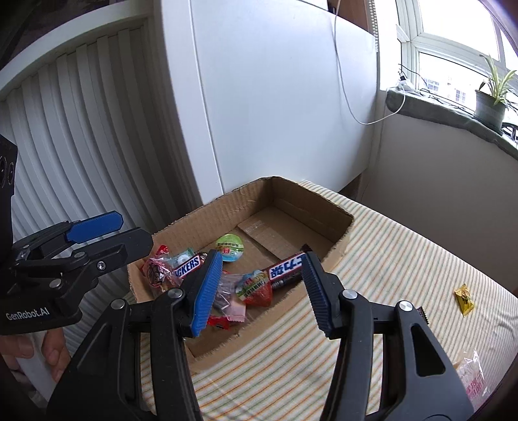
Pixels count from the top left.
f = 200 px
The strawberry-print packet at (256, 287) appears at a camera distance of 20.9 centimeters.
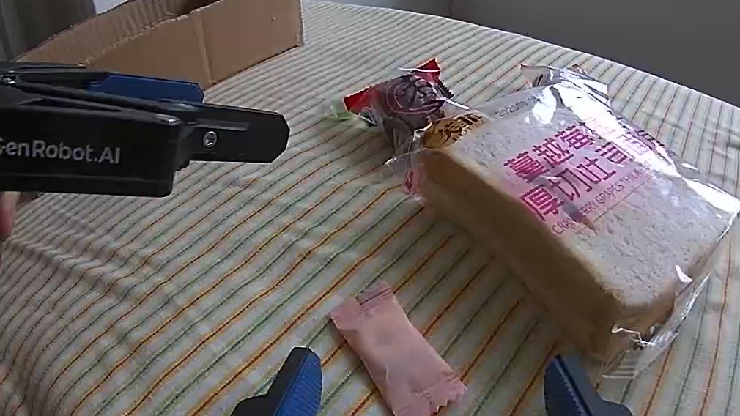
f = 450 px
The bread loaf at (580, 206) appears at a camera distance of 13.9 centimeters.
